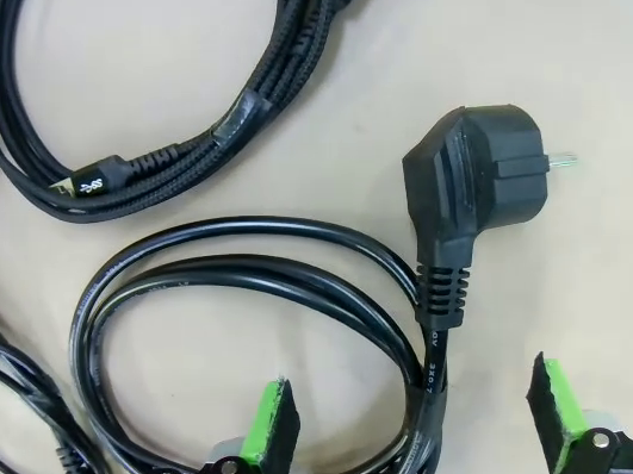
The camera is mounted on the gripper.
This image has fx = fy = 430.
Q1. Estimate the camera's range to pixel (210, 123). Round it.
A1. 0.15 m

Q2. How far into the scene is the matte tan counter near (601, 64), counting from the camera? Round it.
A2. 0.13 m

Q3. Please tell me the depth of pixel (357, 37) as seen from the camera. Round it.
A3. 0.14 m

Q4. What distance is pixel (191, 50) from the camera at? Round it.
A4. 0.15 m

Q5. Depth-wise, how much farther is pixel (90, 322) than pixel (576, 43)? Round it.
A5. 0.04 m

